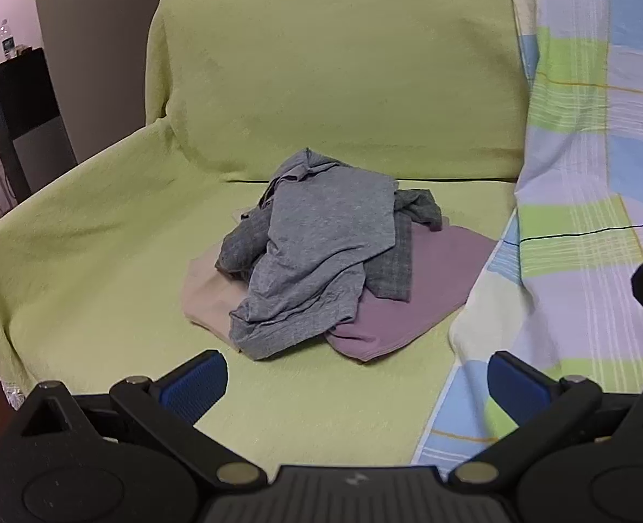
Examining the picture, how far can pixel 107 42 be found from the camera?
1861 millimetres

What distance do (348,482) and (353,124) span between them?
682 millimetres

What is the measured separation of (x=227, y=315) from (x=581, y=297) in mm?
376

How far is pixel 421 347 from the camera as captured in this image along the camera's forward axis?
0.379 m

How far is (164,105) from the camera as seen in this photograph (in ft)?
2.913

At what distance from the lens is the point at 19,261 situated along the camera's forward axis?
1.931ft

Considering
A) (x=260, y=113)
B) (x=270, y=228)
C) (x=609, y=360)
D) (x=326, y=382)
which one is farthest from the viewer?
(x=260, y=113)

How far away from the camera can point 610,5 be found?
0.386 metres

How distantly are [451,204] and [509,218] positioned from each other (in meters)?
0.098

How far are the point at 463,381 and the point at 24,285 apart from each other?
715 millimetres

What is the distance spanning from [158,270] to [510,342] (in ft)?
1.667

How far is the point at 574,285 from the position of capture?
0.345m

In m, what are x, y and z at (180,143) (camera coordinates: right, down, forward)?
(-0.334, -0.272, 0.889)

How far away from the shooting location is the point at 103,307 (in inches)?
21.27

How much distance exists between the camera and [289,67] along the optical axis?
2.254 feet

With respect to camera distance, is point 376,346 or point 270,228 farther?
point 270,228

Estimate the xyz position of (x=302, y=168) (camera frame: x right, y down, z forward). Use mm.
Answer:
(-24, -110, 474)

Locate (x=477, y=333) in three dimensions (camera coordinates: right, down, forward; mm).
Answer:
(147, 69, 364)

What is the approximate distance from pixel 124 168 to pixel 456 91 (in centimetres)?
66.9

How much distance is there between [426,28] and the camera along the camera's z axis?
1.828ft

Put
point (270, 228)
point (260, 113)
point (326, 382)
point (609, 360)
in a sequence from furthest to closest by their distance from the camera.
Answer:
point (260, 113), point (270, 228), point (326, 382), point (609, 360)

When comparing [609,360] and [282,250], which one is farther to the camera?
[282,250]
